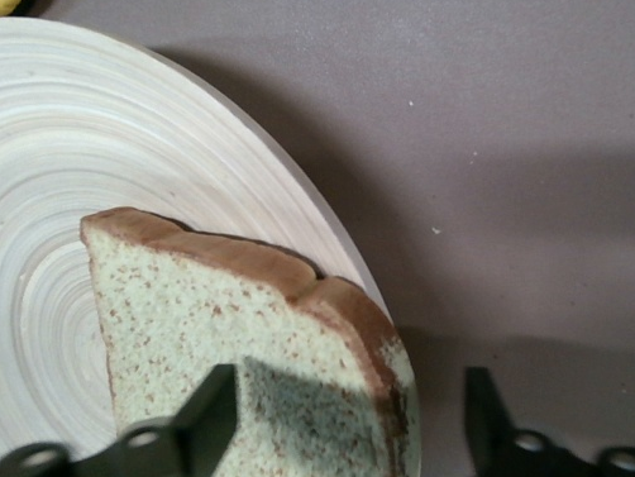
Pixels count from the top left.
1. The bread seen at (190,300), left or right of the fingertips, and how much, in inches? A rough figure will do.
Left by 2 inches
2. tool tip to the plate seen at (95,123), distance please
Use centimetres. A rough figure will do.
About 13 centimetres
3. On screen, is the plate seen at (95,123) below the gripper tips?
No
